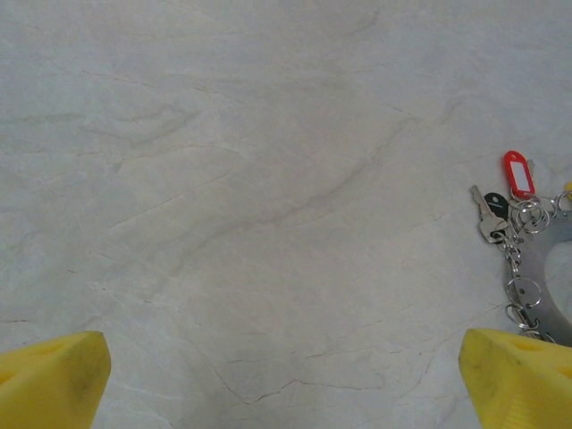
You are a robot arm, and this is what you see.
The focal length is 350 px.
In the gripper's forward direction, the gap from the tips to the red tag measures 23 centimetres.
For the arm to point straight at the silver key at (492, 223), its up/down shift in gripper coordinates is 6 centimetres down.
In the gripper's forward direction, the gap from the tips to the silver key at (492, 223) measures 20 centimetres.
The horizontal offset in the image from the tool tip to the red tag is 22 centimetres to the right.
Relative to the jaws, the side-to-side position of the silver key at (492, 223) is 18 centimetres to the right.
